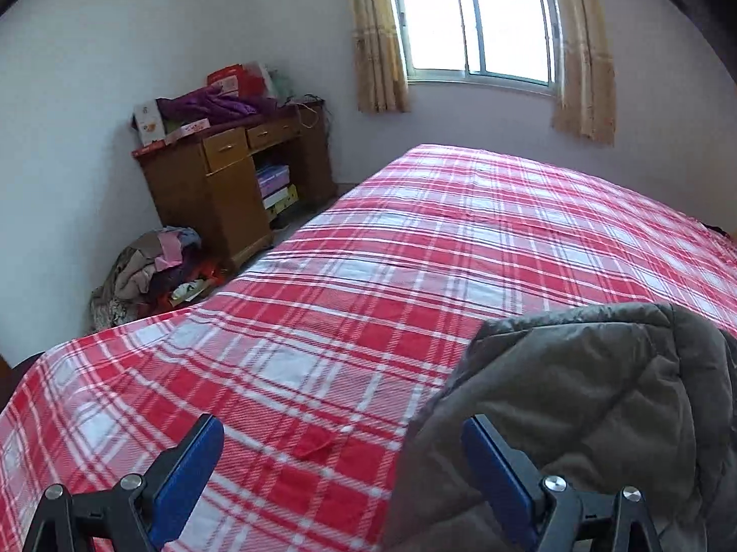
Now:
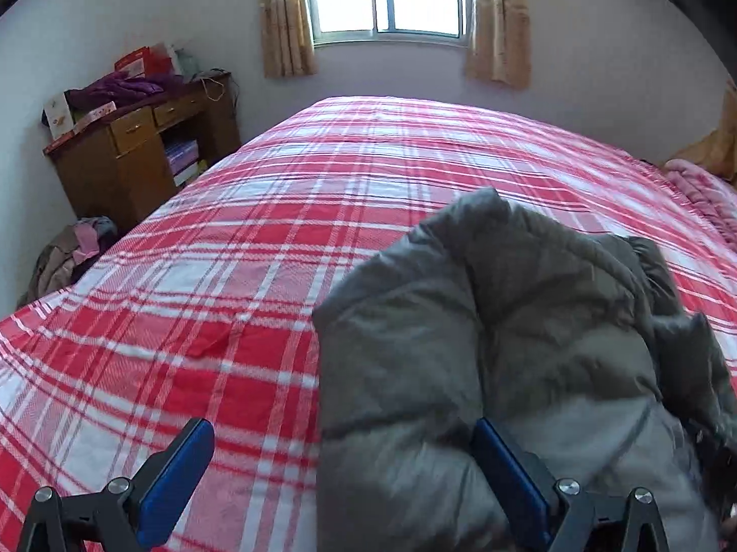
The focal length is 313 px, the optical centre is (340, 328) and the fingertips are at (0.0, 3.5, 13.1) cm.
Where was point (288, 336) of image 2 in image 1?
[383, 453]
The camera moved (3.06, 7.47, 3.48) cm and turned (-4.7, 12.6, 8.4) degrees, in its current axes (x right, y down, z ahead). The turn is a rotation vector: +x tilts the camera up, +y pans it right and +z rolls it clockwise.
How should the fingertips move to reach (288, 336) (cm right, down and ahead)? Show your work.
Same point in image 1: (383, 453)
Lens distortion: too large to triangulate
Depth by eye ≈ 21.2 cm
Right of the camera = (x − centre x) × depth / focal length = (288 − 340) × 21.2 / 313 = -3.5 cm
Down from the camera = (y − centre y) × depth / focal length = (336 − 328) × 21.2 / 313 = 0.5 cm
From the fingertips = (right, down, depth) − fingertips = (-3.5, 0.5, 21.2) − (0.0, 3.5, 13.1) = (-3.5, -3.0, 8.1) cm
Between the fingers? no
